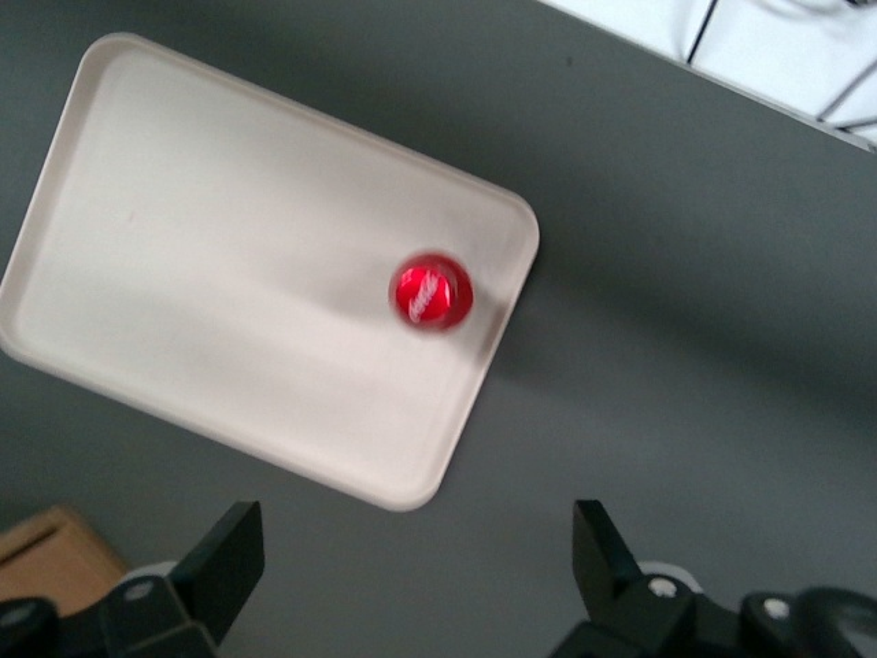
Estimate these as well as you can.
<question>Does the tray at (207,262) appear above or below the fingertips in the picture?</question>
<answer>above</answer>
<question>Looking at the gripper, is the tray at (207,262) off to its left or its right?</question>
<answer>left</answer>
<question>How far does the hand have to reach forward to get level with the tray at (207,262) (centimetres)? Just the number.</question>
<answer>27.7</answer>
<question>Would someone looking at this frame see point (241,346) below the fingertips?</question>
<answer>no</answer>
